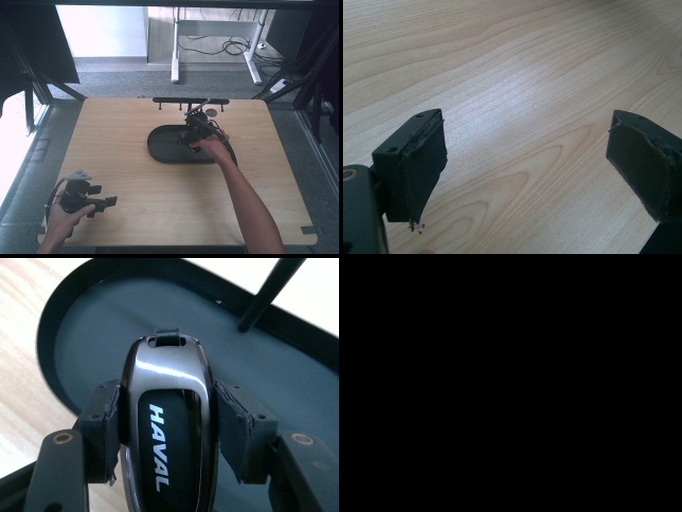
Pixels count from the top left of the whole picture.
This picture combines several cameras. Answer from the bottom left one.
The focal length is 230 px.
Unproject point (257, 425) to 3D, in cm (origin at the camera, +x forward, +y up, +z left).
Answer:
(7.3, -1.2, -2.6)

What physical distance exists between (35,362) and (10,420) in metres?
0.057

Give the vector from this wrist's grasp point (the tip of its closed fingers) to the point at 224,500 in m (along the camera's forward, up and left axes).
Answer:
(0.068, -0.081, -0.044)

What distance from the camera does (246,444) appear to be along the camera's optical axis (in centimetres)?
7.5

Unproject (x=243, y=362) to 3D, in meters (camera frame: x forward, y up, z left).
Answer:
(0.202, 0.019, -0.063)

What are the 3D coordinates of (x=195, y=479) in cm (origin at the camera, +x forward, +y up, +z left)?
(9.0, -3.7, -1.0)

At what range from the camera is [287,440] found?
0.230 ft

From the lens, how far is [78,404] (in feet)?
0.639

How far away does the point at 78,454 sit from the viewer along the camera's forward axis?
2.37 inches

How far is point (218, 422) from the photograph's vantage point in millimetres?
95

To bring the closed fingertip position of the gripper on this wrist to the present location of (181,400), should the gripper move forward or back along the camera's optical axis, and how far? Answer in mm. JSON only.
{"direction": "back", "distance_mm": 23}

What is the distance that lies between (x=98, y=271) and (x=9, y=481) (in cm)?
20.1

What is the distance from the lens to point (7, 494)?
5.8cm

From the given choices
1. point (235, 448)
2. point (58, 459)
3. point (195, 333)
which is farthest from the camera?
point (195, 333)

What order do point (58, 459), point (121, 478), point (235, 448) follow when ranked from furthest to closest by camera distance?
1. point (121, 478)
2. point (235, 448)
3. point (58, 459)

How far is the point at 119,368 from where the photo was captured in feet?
0.662

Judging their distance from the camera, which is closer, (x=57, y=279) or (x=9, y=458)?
(x=9, y=458)

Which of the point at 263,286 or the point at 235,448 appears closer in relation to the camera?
the point at 235,448

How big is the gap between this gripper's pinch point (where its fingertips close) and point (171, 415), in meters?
0.024

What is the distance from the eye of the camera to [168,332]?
0.321ft

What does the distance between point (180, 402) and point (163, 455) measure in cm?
2.1

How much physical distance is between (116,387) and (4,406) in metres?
0.164

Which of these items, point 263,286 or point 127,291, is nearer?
point 263,286

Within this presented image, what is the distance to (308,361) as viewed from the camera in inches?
7.93

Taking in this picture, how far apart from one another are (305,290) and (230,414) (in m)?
0.193

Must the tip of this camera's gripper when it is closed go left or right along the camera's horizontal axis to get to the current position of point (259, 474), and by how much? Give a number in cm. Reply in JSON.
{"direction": "right", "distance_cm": 3.1}
